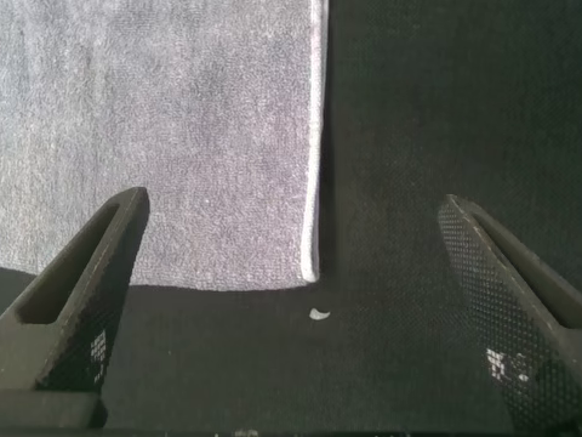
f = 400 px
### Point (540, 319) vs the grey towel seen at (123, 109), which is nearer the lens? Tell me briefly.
Point (540, 319) sits closer.

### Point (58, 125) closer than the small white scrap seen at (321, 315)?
no

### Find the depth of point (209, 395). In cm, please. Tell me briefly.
It's roughly 23 cm from the lens.

